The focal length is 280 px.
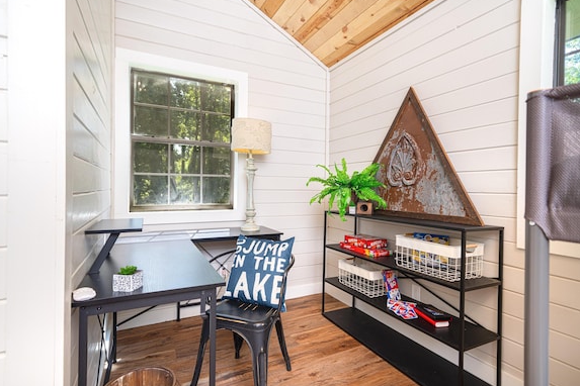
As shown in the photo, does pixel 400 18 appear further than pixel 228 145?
No

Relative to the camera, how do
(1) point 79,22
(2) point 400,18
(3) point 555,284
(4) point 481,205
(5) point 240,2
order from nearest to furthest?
(1) point 79,22 → (3) point 555,284 → (4) point 481,205 → (2) point 400,18 → (5) point 240,2

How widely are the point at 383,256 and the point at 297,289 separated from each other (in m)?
1.22

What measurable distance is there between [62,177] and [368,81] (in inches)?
100.0

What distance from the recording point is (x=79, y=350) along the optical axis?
107cm

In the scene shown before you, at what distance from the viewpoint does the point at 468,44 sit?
1844mm

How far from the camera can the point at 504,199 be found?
66.4 inches

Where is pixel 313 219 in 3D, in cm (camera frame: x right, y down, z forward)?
(27, 30, 326)

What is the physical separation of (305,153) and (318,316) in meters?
1.69

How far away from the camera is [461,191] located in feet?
6.00

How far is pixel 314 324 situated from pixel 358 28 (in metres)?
2.71

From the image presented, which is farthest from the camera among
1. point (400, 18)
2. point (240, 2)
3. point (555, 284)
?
point (240, 2)

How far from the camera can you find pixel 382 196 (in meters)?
2.49

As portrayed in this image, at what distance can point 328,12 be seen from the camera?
8.39 feet

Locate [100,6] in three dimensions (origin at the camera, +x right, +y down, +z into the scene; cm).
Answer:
(-111, -109, 164)

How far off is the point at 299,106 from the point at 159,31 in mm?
1485

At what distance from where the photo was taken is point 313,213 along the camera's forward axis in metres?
3.25

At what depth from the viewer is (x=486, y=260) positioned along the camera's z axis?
5.88ft

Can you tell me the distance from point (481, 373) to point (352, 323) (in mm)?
968

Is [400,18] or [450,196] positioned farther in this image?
[400,18]

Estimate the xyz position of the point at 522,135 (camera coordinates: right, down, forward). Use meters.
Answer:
(1.31, -0.32, 1.56)

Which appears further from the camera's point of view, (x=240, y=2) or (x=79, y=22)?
(x=240, y=2)

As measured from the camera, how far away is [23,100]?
808 mm
